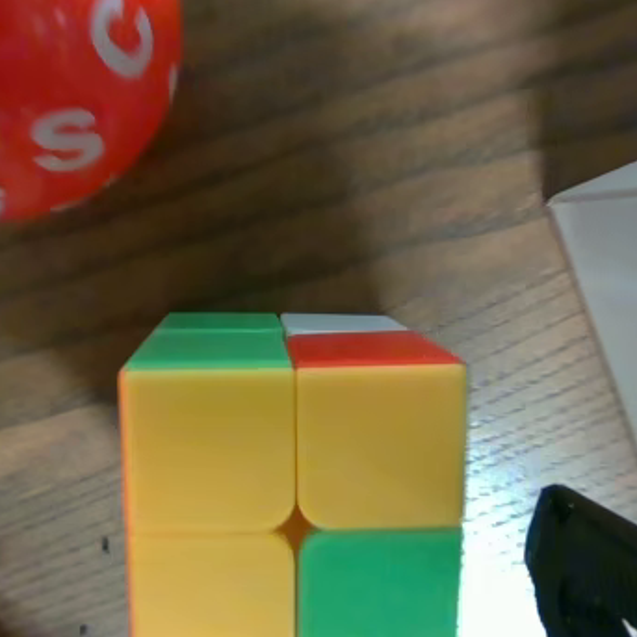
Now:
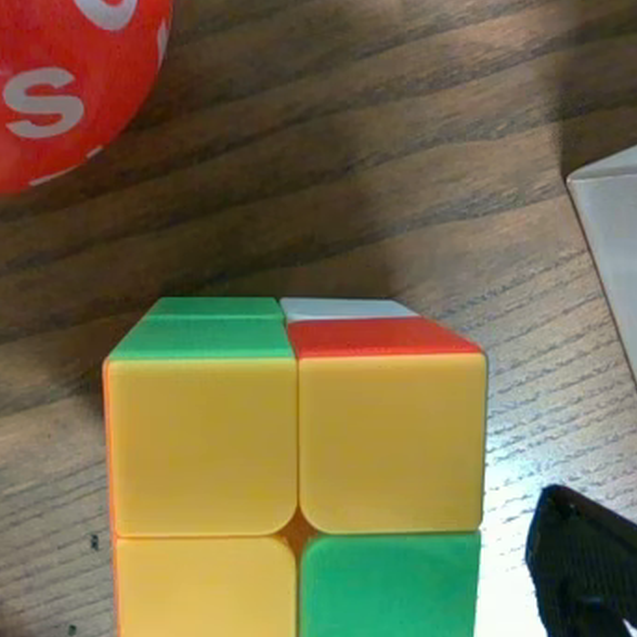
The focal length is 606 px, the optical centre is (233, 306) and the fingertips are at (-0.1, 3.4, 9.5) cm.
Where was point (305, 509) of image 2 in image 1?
[303, 508]
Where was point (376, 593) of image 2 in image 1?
[368, 587]
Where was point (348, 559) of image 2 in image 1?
[343, 555]
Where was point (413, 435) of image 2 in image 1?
[399, 438]
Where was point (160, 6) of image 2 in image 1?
[172, 52]
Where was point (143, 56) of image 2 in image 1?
[156, 98]
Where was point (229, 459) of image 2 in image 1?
[233, 460]
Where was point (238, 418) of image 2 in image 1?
[242, 423]
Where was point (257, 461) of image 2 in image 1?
[258, 463]
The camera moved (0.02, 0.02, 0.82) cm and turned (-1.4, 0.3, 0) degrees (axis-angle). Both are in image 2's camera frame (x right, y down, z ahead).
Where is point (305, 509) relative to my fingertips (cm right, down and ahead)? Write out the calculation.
Match in image 1: (303, 508)
Lens distortion: small
Without the rotation = (303, 508) rotated by (1.4, -0.3, 0) degrees = (299, 492)
Shift in y = 492 - 509 = -17 px
Pixels from centre = 492 - 306 = 186 px
Depth = (focal length * move down - pixels from centre * move ahead) / shift = (606 * 0.02 - 186 * 0.82) / (-17) = (12.12 - 152.52) / (-17) = -140.4 / (-17) = 8.3 cm
Right of the camera = (x - centre x) * depth / focal length = (305 - 233) * 8.3 / 606 = 1.0 cm
Down from the camera = (y - centre y) * depth / focal length = (509 - 306) * 8.3 / 606 = 2.8 cm
Offset = (right, down, depth) - fingertips = (1.0, 2.8, 8.3) - (-0.1, 3.4, 9.5) = (1.1, -0.6, -1.2) cm
Would the fingertips close on that exact spot? maybe
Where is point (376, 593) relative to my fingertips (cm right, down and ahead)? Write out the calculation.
Match in image 1: (368, 587)
Lens distortion: small
Without the rotation = (368, 587) rotated by (1.4, -0.3, 0) degrees = (363, 569)
Shift in y = 569 - 593 = -24 px
Pixels from centre = 569 - 306 = 263 px
Depth = (focal length * move down - pixels from centre * move ahead) / shift = (606 * 0.02 - 263 * 0.82) / (-24) = (12.12 - 215.66) / (-24) = -203.54 / (-24) = 8.5 cm
Right of the camera = (x - centre x) * depth / focal length = (376 - 233) * 8.5 / 606 = 2.0 cm
Down from the camera = (y - centre y) * depth / focal length = (593 - 306) * 8.5 / 606 = 4.0 cm
Offset = (right, down, depth) - fingertips = (2.0, 4.0, 8.5) - (-0.1, 3.4, 9.5) = (2.1, 0.6, -1.0) cm
Would the fingertips close on that exact spot? maybe
